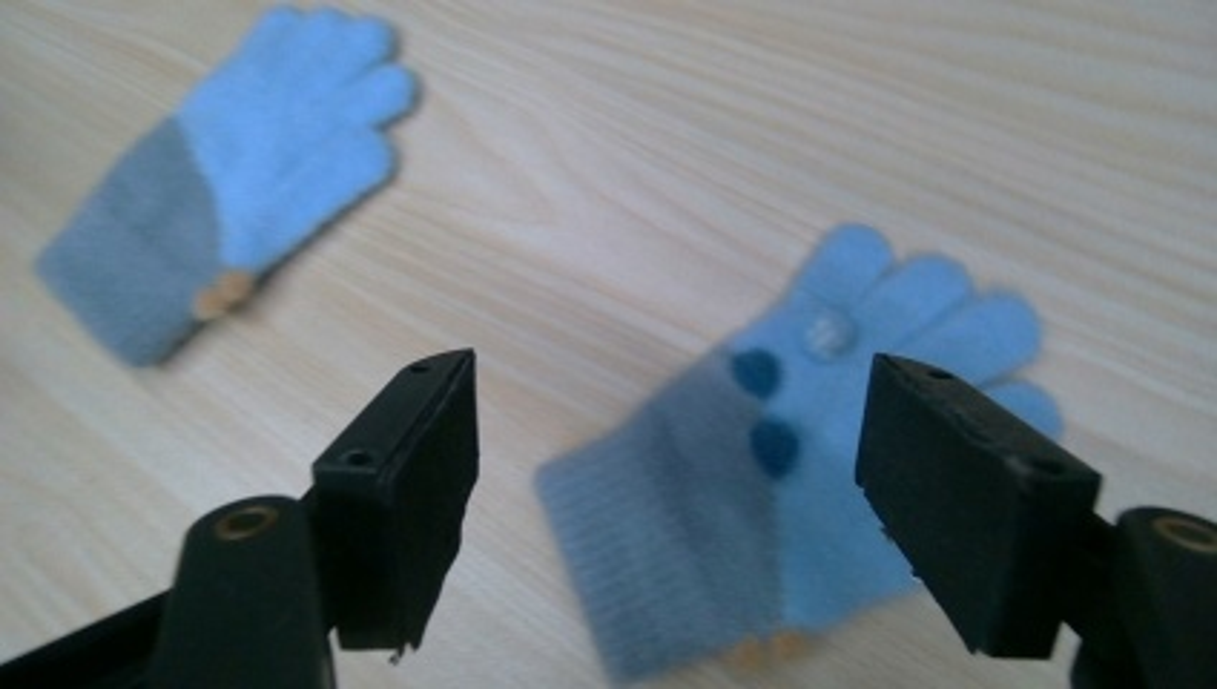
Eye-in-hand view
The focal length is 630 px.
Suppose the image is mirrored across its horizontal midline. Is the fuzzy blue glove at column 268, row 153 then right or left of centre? left
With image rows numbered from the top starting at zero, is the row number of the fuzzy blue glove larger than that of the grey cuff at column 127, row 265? no
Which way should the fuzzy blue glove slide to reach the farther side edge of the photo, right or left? right
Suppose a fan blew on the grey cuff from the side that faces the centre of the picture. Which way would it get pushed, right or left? left
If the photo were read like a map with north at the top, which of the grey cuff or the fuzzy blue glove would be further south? the grey cuff
